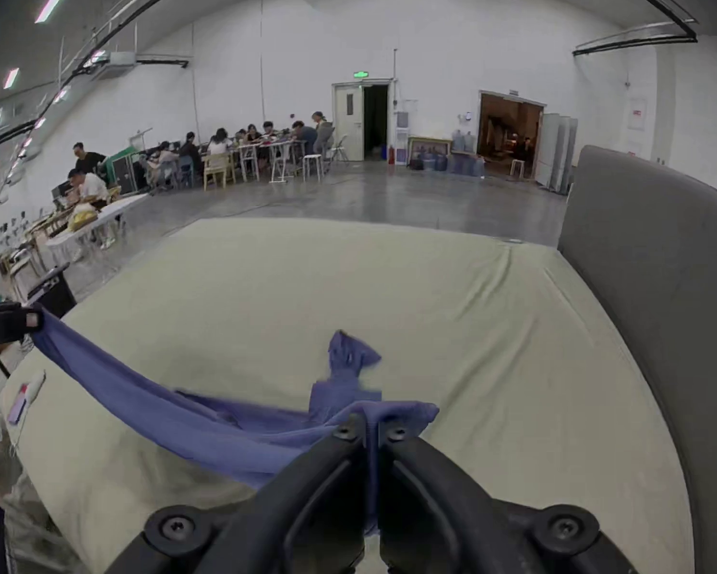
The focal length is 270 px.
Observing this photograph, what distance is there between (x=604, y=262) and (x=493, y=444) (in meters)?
0.763

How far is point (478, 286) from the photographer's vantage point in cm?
78.8

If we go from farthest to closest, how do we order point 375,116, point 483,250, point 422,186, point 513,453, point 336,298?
point 375,116, point 422,186, point 483,250, point 336,298, point 513,453

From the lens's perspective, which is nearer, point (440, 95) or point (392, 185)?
point (392, 185)

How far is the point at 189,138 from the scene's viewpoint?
189.93 inches

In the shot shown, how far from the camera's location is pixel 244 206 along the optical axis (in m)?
3.513

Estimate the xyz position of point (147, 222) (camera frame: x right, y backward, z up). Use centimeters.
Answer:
(-343.8, -352.5, 108.5)

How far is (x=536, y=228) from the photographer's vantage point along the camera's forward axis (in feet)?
9.448

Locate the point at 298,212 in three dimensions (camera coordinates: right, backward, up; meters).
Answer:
(-0.726, -3.164, 0.901)

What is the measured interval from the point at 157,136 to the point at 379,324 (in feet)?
34.873

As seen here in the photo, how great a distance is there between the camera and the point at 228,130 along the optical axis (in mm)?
6511

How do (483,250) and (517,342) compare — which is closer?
(517,342)

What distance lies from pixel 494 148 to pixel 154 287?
25.175 feet

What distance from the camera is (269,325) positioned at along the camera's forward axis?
65.9 centimetres

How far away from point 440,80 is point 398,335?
6820 millimetres

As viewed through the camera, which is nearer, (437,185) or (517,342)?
(517,342)

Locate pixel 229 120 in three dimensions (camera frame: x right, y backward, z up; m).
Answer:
(-3.701, -6.345, 4.751)

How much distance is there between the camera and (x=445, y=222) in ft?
9.438

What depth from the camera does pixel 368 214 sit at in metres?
3.070

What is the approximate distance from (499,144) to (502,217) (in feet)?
14.420

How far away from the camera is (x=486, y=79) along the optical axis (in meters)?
4.705

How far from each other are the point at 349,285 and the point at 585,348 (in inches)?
27.26

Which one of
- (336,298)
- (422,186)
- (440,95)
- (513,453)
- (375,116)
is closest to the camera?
(513,453)
